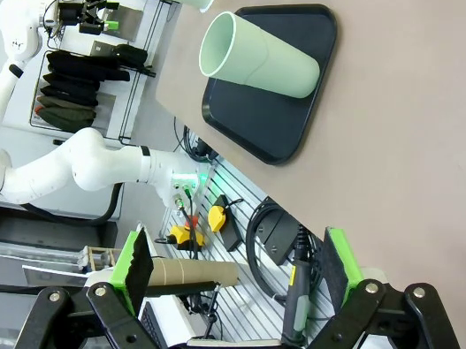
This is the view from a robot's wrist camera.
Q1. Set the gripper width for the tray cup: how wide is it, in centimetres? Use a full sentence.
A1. The true width of the tray cup is 7.0 cm.

